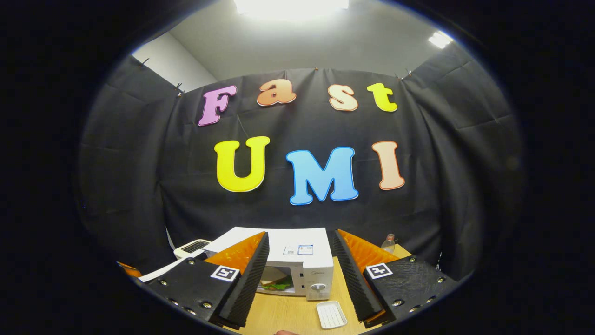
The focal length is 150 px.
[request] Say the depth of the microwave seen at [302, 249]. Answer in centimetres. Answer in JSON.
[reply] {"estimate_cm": 40.3}
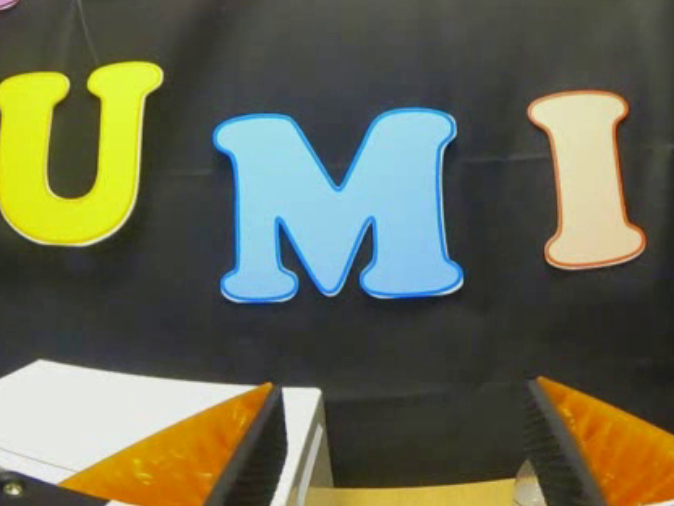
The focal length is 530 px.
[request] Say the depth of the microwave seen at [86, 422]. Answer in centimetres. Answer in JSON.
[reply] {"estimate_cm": 49.7}
